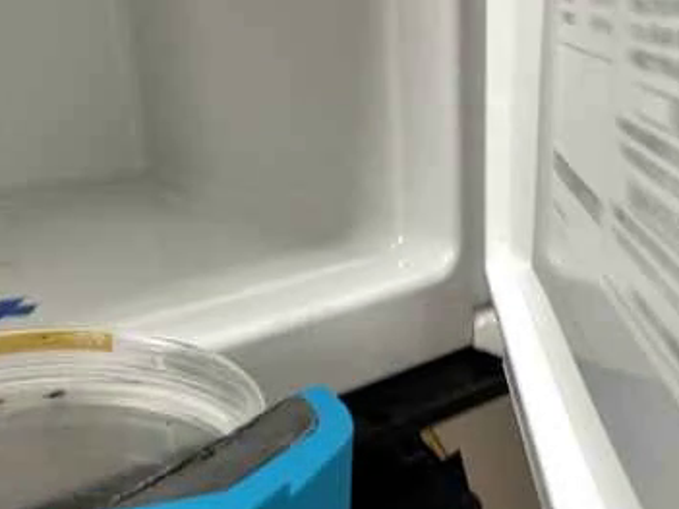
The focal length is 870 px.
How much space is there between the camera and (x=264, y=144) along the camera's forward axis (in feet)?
1.31

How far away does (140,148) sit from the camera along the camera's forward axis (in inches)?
20.39

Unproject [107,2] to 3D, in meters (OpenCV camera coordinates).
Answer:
(-0.123, -0.134, 0.494)

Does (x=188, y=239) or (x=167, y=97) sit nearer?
(x=188, y=239)

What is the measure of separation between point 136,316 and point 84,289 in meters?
0.04

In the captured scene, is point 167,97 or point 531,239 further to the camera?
point 167,97

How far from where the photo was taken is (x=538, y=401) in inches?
7.32

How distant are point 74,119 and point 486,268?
0.30 m

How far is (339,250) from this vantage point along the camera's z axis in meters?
0.35

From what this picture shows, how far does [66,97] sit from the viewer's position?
1.622ft

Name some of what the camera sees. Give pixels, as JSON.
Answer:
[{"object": "yellowish label", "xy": [10, 345]}, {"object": "petri dish", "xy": [29, 448]}]

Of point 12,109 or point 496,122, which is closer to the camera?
point 496,122

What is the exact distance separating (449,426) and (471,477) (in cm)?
2.1

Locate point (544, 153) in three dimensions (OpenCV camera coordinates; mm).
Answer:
(54, -27, 230)

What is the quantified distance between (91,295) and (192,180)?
0.17 meters

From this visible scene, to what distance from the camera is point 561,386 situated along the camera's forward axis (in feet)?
0.62

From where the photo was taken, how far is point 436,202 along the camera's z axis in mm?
302

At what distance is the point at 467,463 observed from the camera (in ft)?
1.09
